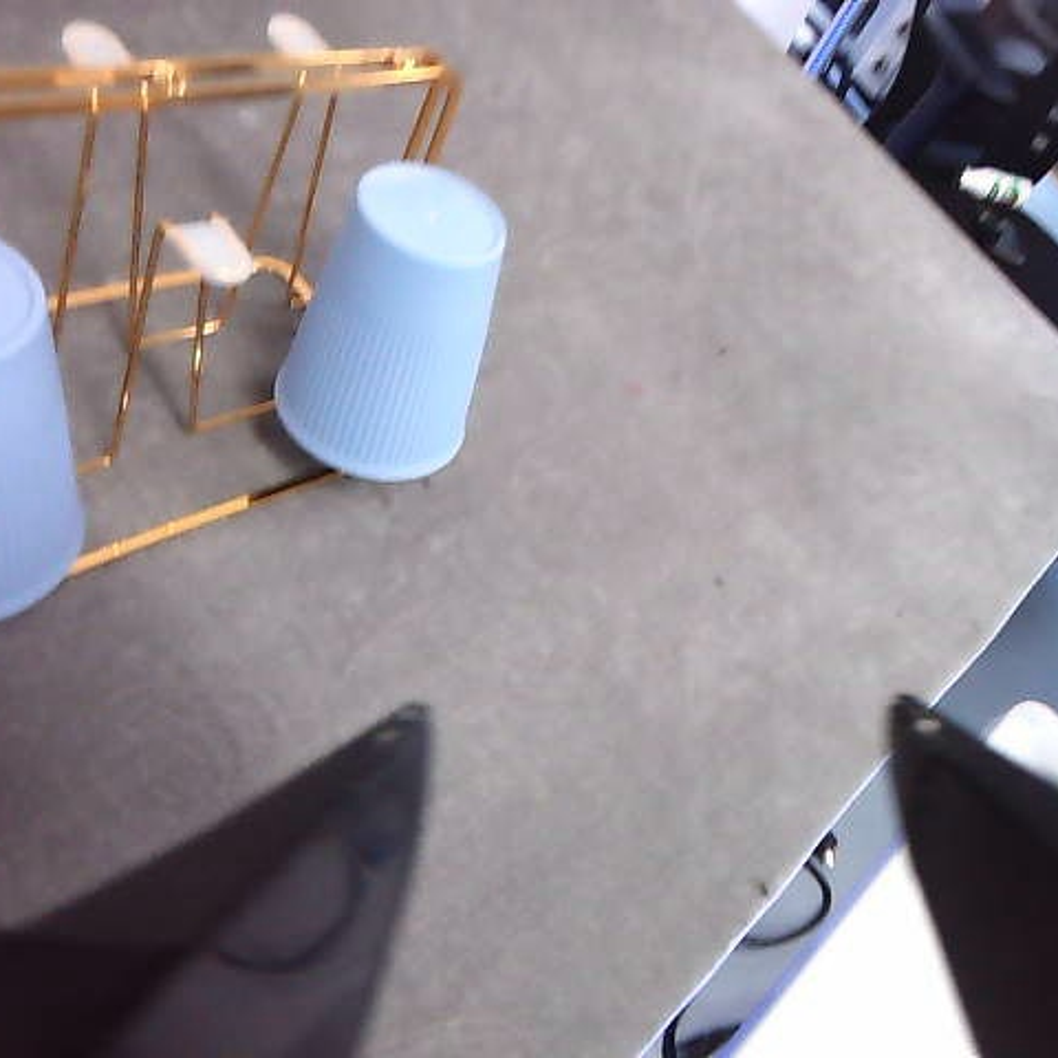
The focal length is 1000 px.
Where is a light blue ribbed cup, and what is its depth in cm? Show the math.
Pixel: (373, 386)
Edge pixels: (344, 470), (466, 181)
Apparent size = sqrt((466 - 344)^2 + (470 - 181)^2) = 314 px
Real size ≈ 12.8 cm
Depth = focal length * real size / apparent size = 1000 * 12.8 / 314 = 40.8 cm
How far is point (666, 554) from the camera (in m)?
0.537
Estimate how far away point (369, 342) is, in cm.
38.4
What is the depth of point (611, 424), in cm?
57.2
